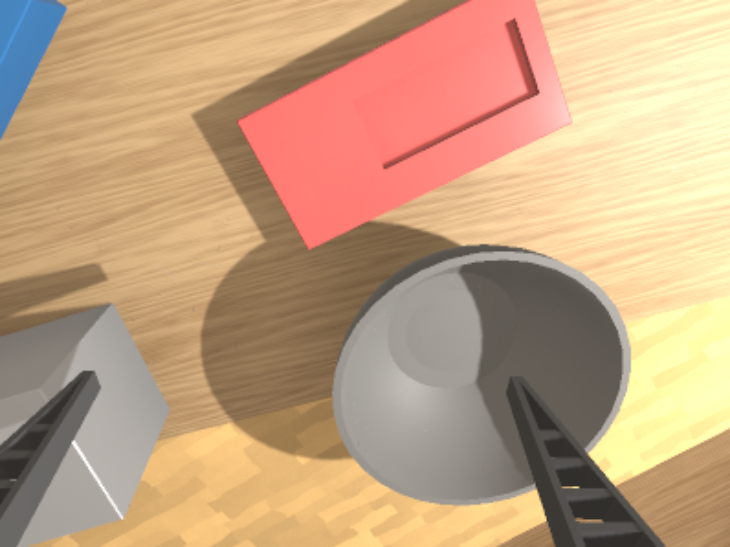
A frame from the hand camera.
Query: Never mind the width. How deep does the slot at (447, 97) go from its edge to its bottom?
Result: around 0.003 meters
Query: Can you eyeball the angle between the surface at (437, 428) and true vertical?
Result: around 36 degrees
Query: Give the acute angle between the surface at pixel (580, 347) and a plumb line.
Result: around 25 degrees
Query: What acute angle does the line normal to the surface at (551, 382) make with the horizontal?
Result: around 31 degrees
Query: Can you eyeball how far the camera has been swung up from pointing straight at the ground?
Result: around 25 degrees
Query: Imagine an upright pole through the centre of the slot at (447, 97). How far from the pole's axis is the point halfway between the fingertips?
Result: around 0.075 meters
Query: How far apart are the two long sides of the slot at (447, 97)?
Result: around 0.027 meters
